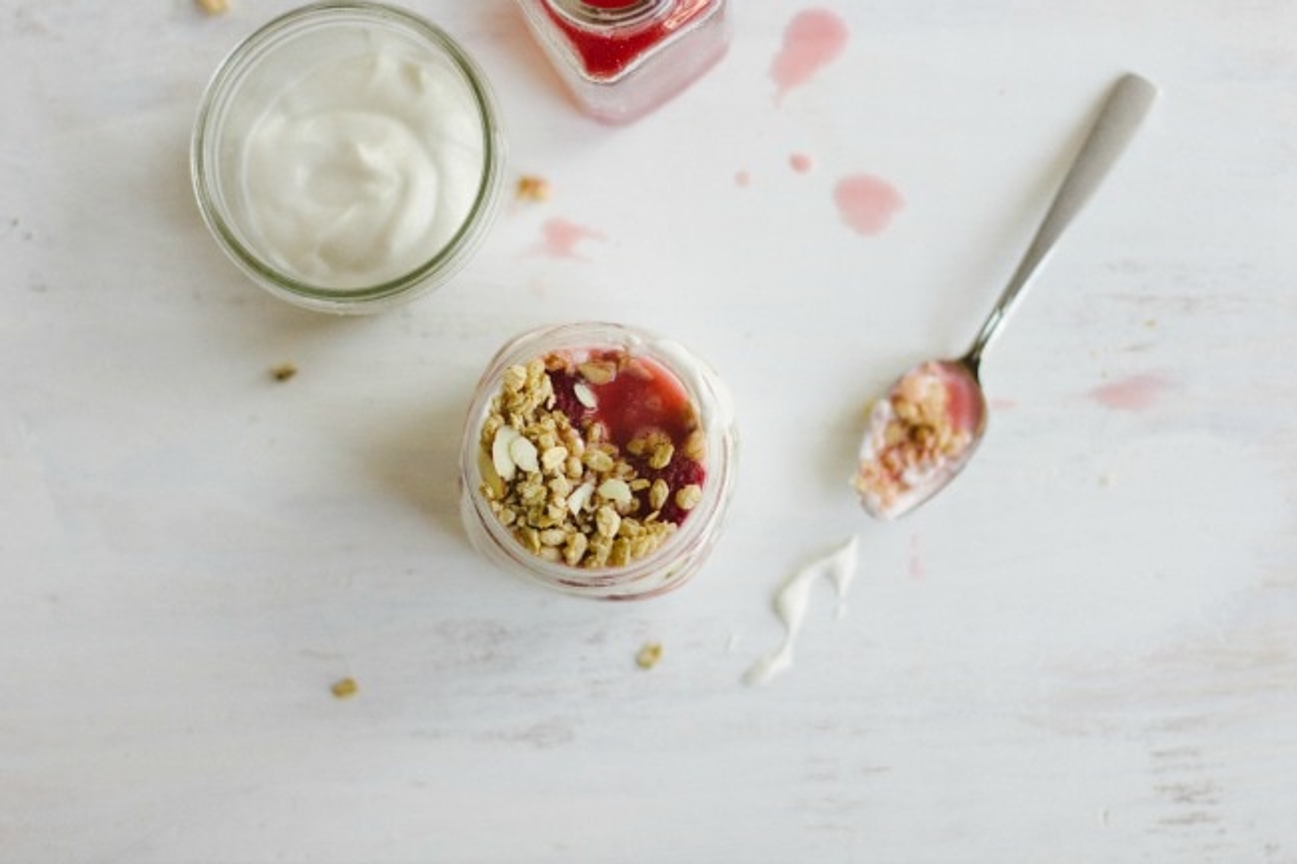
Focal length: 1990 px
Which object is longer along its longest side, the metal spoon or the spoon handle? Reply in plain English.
Going with the metal spoon.

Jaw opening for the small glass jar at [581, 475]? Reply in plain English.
I'd say 0.080 m.

